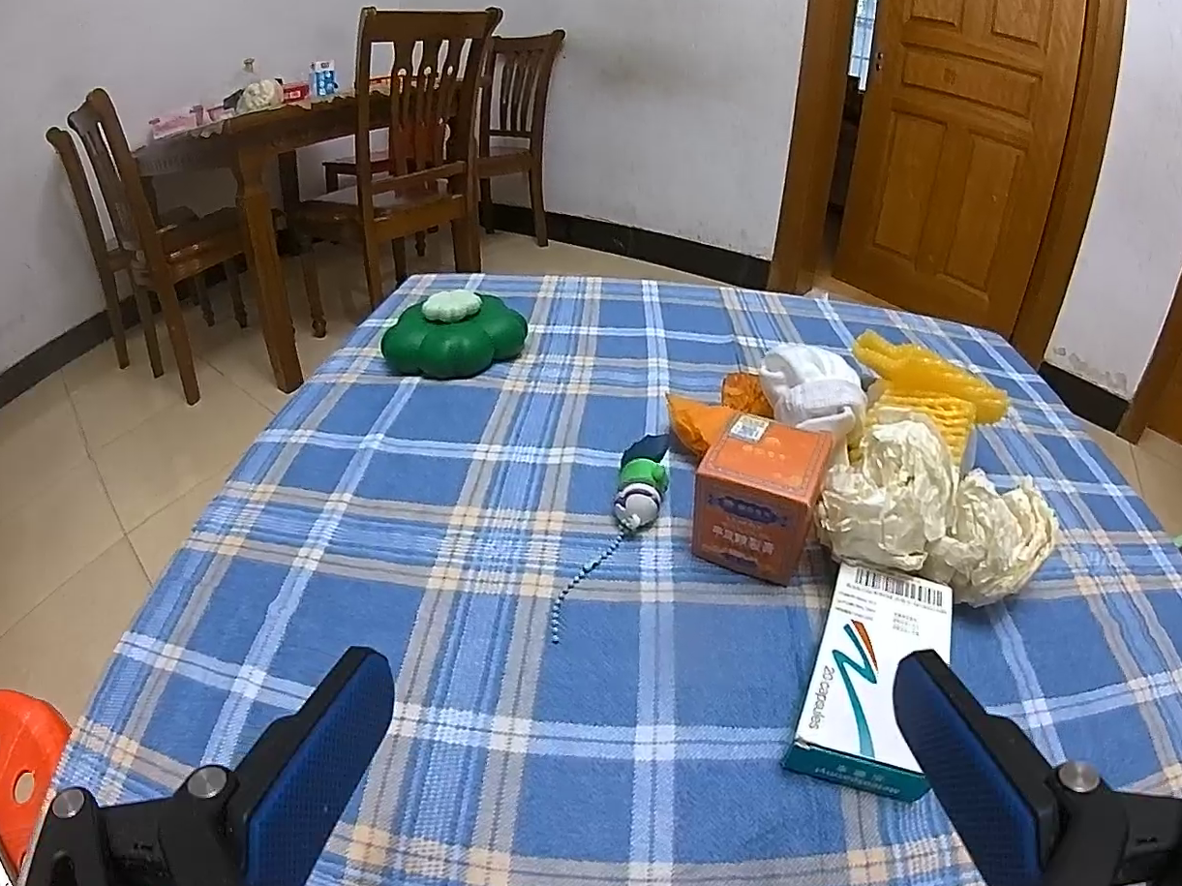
### The orange box at (x=760, y=475) stays put; if you carried the blue plaid cloth at (x=577, y=873) there, would you move it right or left across the image?
Right

### Going by the picture alone, is the orange box at (x=760, y=475) up or down from the blue plaid cloth at (x=577, y=873)? One word.
Up

### Is the orange box at (x=760, y=475) narrow enough for gripper fingers that max out at 9 centimeters?
Yes

### Camera-relative depth: does the blue plaid cloth at (x=577, y=873) move closer or farther to get to the orange box at (x=760, y=475)?
Farther

